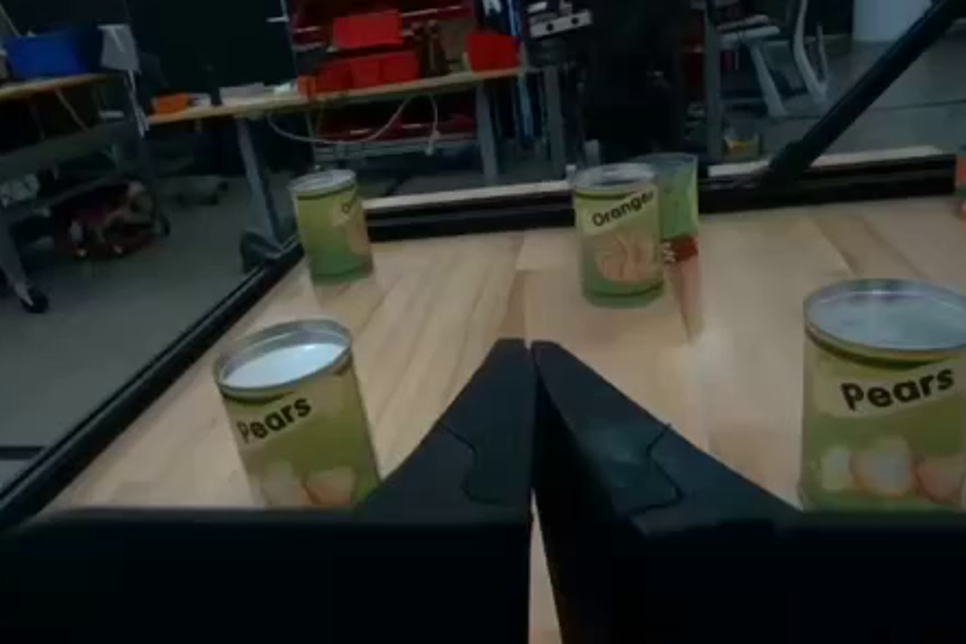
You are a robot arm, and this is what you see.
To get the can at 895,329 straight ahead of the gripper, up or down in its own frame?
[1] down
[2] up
1
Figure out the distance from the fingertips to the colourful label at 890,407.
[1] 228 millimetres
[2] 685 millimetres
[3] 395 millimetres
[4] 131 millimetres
1
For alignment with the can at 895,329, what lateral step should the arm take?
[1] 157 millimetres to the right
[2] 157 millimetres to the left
1
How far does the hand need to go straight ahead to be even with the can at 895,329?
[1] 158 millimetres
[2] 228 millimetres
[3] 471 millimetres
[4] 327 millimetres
1
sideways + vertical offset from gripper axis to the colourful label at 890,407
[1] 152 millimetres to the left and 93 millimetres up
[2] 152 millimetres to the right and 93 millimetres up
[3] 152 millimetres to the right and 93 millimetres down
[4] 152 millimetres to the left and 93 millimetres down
3
